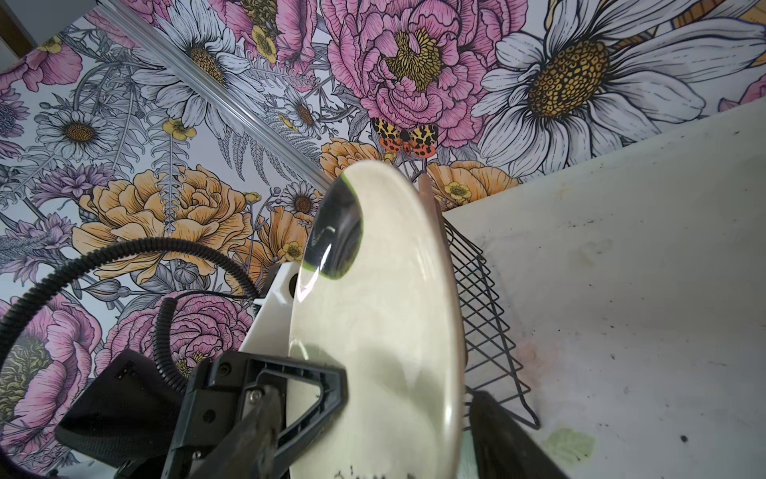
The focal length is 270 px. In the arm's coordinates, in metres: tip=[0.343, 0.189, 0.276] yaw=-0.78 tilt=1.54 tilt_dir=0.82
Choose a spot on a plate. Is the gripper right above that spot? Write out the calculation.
Plate: at (363, 301)
Where the gripper would land: below the image
Offset right in the image: about 0.003 m
Offset up in the image: about 0.044 m
Image right, in the arm's axes = (cos(yaw), sin(yaw)) = (cos(-0.78), sin(-0.78)) = (0.711, -0.703)
Image up, in the arm's axes = (-sin(yaw), cos(yaw)) = (0.703, 0.711)
Move = offset right * image right + offset up * image up = 0.003 * (0.711, -0.703) + 0.044 * (0.703, 0.711) = (0.033, 0.029) m
Goal = tip + move = (0.343, 0.189) + (0.033, 0.029) = (0.376, 0.218) m
Length of the move = sqrt(0.033^2 + 0.029^2) = 0.044 m
Lined up (within 0.02 m)? 0.044 >= 0.02, so no
